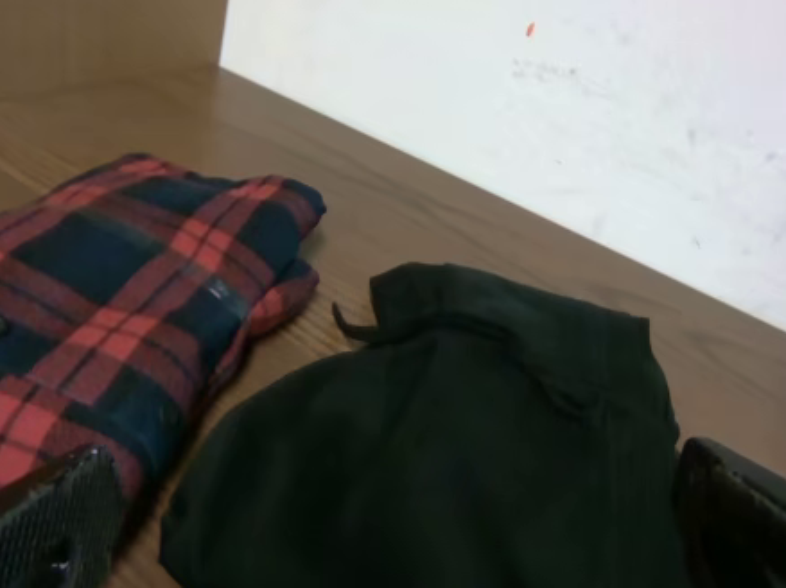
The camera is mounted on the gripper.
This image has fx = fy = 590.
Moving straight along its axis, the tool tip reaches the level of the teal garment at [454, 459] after 118 mm.
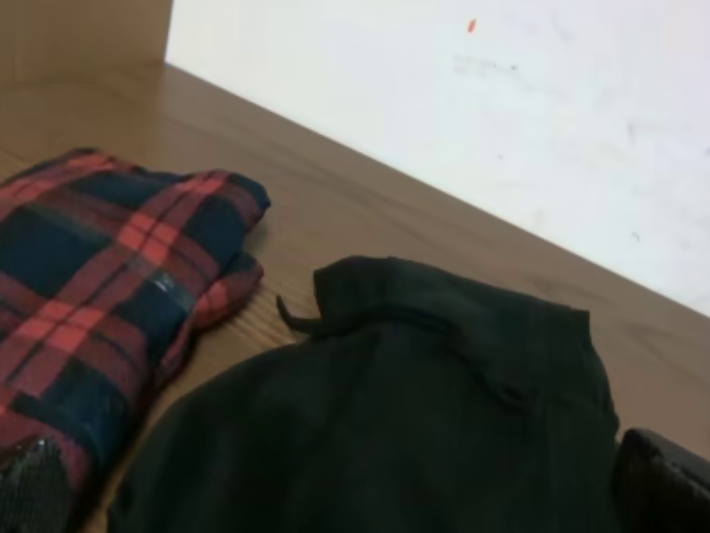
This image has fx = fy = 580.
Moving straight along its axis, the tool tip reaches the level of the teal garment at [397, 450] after 118 mm.
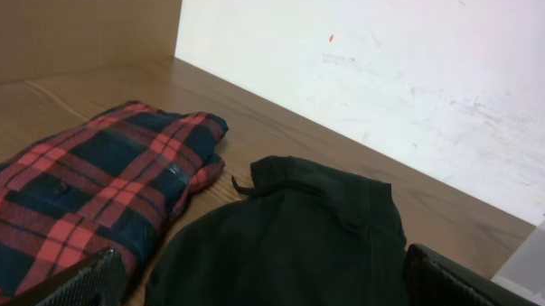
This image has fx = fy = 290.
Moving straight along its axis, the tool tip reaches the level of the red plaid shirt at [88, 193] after 130 mm.
